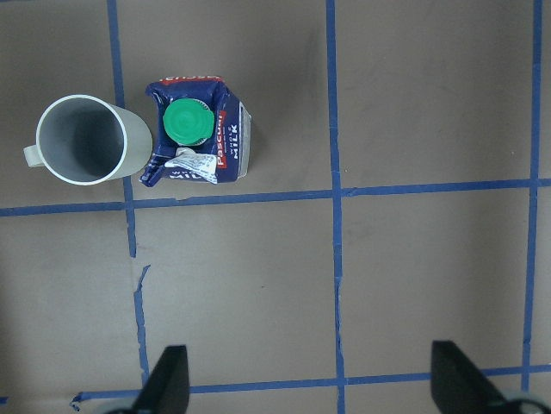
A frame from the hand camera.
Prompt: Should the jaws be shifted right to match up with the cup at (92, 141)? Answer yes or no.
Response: No.

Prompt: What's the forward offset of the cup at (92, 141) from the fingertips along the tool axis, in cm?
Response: 31.0

